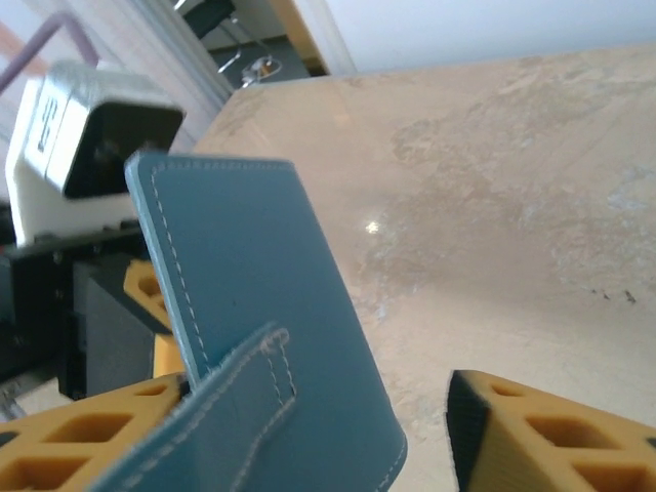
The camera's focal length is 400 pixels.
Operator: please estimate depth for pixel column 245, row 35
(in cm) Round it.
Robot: Pixel column 245, row 35 sits about 301 cm away.
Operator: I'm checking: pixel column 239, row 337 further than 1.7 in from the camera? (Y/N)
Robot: Y
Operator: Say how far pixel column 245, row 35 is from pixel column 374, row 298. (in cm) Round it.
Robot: It's about 311 cm.
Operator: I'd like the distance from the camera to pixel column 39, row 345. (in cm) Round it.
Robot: I'd estimate 15 cm.
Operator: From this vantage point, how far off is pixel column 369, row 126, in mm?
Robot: It's roughly 610 mm from the lens.
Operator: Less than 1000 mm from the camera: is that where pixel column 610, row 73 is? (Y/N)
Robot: Y
